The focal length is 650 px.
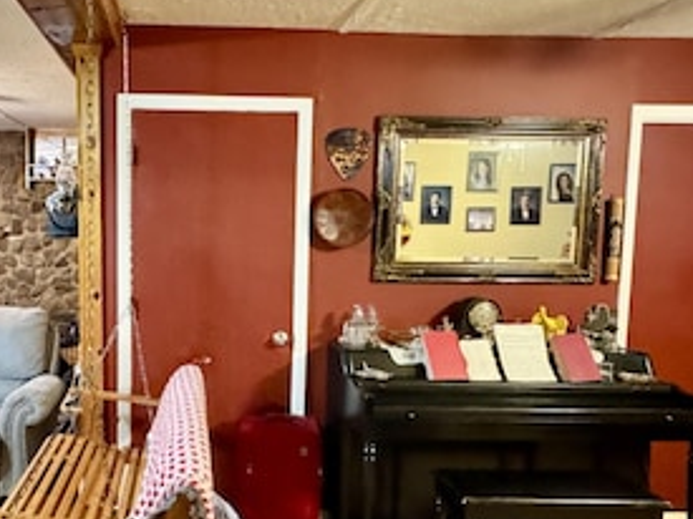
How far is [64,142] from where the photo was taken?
5.85 metres

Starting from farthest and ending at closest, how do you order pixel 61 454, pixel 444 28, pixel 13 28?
pixel 444 28, pixel 13 28, pixel 61 454

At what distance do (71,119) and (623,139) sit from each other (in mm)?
4195

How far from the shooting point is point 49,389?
3.20 meters

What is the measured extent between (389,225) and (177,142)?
107cm

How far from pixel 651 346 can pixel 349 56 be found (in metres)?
2.03

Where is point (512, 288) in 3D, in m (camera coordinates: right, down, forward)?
(0.73, 0.15, 3.41)

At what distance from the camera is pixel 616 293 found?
11.6 feet

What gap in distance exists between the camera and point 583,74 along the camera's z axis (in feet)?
11.3

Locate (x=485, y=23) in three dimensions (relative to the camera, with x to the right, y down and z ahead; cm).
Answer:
(54, -102, 312)

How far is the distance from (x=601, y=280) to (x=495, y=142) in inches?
33.0

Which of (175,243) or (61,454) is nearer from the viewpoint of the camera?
(61,454)

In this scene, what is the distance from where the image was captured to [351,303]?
3.22 metres

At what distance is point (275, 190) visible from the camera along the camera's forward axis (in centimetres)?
310

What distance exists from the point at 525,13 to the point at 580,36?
51 centimetres

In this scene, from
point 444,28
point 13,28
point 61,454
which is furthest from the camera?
point 444,28

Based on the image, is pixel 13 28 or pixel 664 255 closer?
pixel 13 28

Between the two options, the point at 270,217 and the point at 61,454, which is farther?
the point at 270,217

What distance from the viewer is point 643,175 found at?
353 centimetres

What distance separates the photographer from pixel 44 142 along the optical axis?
581 cm

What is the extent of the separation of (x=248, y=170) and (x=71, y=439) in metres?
1.46

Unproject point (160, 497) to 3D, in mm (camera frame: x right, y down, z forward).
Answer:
(-493, 624, 1615)

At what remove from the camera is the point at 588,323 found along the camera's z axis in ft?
10.9
